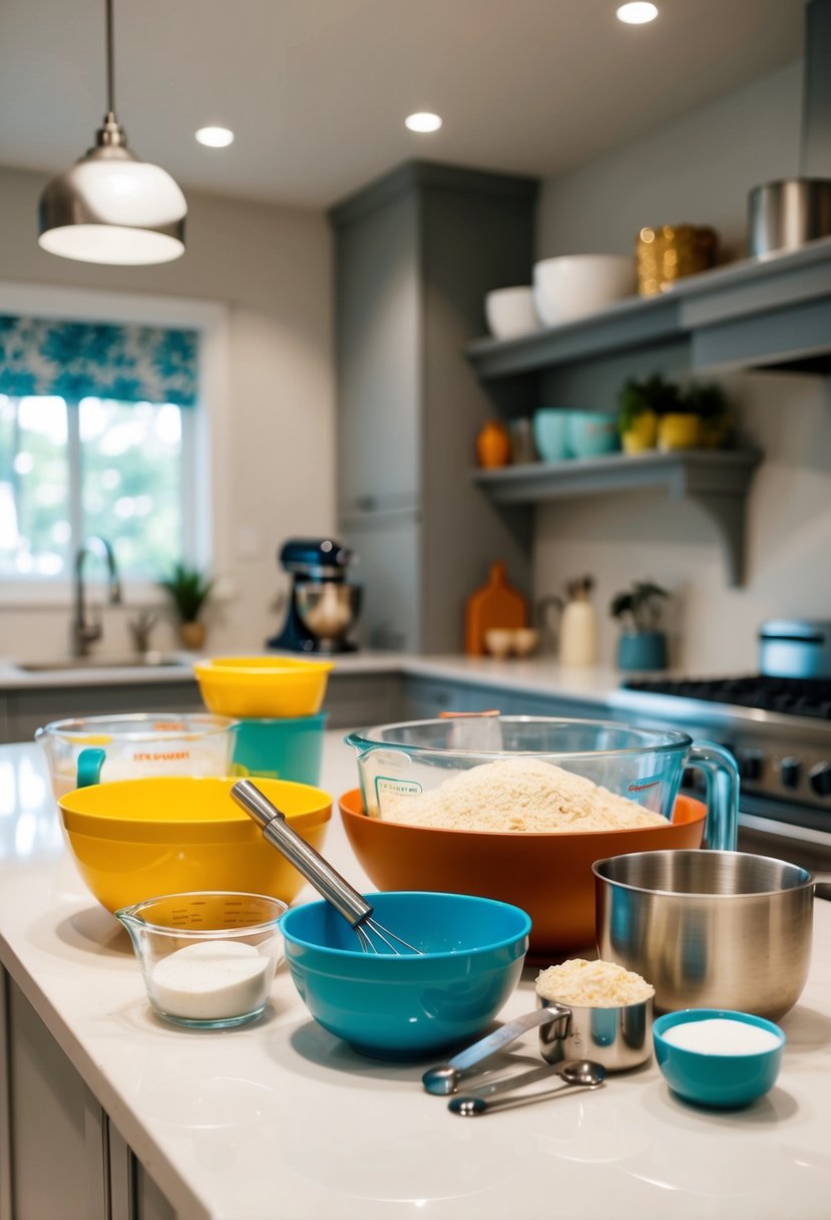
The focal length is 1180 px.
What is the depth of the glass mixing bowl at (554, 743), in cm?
106.6
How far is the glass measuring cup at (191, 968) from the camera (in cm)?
87.2
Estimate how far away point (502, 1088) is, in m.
0.75
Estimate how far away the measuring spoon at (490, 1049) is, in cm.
75.3
